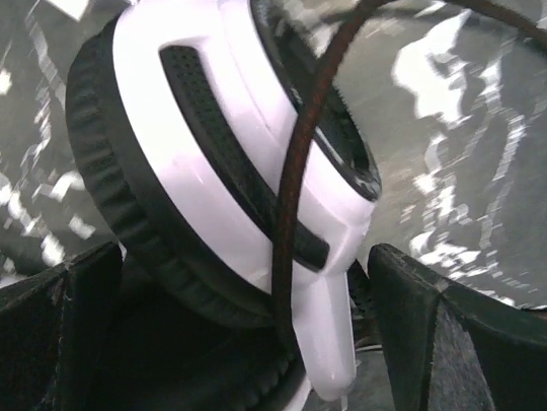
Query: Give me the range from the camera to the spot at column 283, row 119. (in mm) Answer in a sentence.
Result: The spot at column 283, row 119 is at a depth of 109 millimeters.
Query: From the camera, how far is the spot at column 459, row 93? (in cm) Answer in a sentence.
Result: Relative to the camera, the spot at column 459, row 93 sits at a depth of 18.0 centimeters.
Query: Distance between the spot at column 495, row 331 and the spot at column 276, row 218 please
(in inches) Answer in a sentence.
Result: In the real scene, the spot at column 495, row 331 and the spot at column 276, row 218 are separated by 2.1 inches, point to point.
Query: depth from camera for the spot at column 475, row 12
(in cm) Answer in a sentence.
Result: Measured from the camera, the spot at column 475, row 12 is 17.0 centimeters away.
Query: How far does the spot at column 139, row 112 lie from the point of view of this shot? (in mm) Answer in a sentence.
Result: Looking through the camera, the spot at column 139, row 112 is about 97 millimeters away.
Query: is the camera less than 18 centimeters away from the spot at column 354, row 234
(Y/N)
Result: Y.
